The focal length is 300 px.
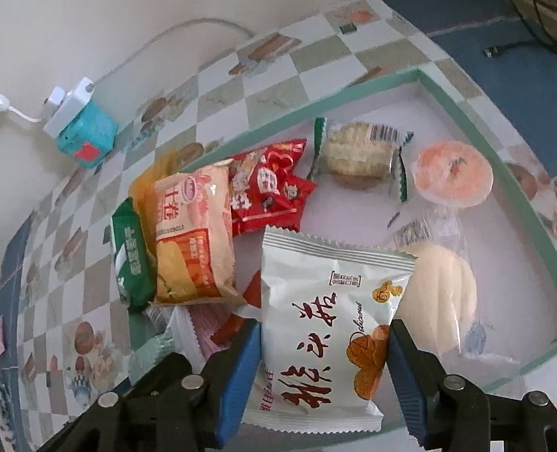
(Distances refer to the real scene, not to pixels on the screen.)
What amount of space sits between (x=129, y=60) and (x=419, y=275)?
49.5 cm

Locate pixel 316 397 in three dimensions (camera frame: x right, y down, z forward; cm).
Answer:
(1.3, 6.8, 10.4)

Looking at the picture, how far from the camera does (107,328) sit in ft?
0.882

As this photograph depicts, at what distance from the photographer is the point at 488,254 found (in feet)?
0.495

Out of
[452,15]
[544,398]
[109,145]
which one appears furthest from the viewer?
[109,145]

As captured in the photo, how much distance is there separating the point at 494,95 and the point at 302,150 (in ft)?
0.604

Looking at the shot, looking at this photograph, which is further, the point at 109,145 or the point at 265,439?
the point at 109,145

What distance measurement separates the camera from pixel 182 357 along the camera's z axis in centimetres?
14.8

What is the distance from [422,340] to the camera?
11.5 centimetres

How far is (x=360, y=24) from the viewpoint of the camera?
1.025 feet

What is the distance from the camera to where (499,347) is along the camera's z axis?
127mm

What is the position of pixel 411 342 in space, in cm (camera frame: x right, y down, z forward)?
(4.5, 4.0, 8.9)

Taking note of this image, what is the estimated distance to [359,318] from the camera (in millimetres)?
105

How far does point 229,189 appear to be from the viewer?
0.200 meters

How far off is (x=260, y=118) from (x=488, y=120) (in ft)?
0.712

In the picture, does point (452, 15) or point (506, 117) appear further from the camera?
point (452, 15)

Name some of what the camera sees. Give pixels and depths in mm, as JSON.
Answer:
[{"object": "teal box", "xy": [87, 138], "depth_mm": 393}, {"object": "biscuit pack", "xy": [130, 264], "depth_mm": 203}, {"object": "cookie", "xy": [357, 148], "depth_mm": 200}, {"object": "round orange snack", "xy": [451, 173], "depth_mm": 146}, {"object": "red wrapper", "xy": [265, 187], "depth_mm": 195}, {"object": "chip bag", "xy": [193, 239], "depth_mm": 168}]

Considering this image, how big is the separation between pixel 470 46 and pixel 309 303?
323 millimetres
